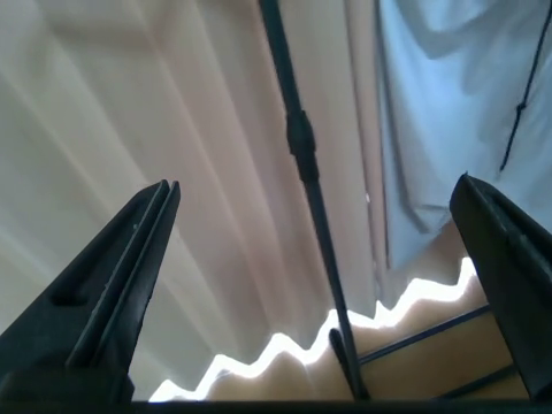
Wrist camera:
The 3D distance between the point at (269, 228) and the point at (512, 62) comes to 0.50 metres.
The 3D distance between the point at (378, 259) and the point at (55, 215) comes to 0.71 metres.
The point at (269, 228) appears at a camera distance of 0.77 metres.
Relative to the camera, the point at (512, 62) sits at a depth of 0.53 metres.
The point at (378, 259) has a depth from the camera of 0.94 metres.
Along the camera's viewing axis, the point at (55, 215) is 0.65 metres out.
The actual distance between the point at (177, 369) and the point at (422, 299) is close to 0.74 metres.
The point at (422, 299) sits 1.12 metres from the camera.
